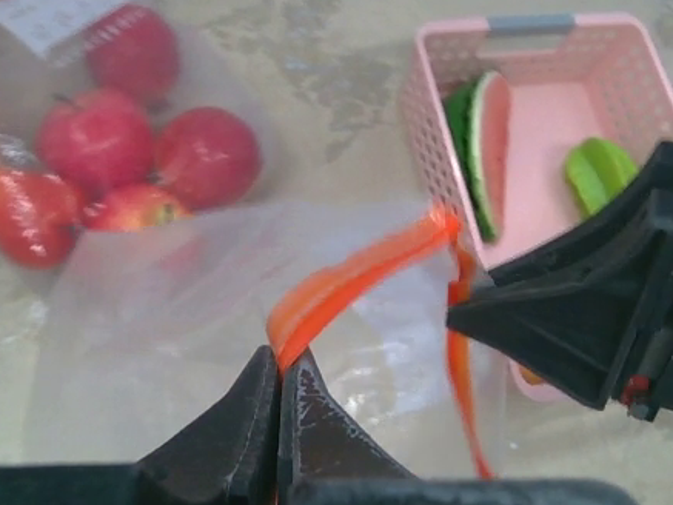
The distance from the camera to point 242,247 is 46.3 cm.
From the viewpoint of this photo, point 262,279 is 45.8 cm away.
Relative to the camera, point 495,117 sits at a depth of 50.0 cm.
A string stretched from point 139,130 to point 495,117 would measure 28.3 cm.
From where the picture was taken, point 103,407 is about 40.8 cm away.
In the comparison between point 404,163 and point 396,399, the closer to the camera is point 396,399.
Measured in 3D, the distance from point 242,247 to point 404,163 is 15.9 cm.
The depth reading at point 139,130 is 40.6 cm.
